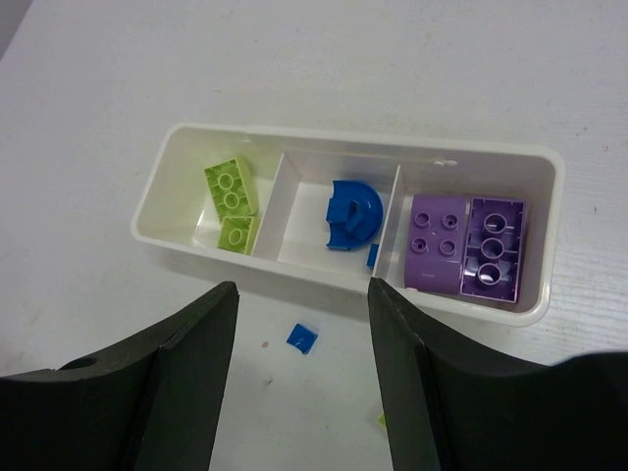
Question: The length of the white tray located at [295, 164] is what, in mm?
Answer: 272

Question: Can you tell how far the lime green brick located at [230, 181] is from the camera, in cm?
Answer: 32.2

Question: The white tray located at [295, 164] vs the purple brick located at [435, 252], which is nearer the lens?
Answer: purple brick

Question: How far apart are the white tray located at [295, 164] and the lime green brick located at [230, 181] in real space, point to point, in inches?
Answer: 2.4

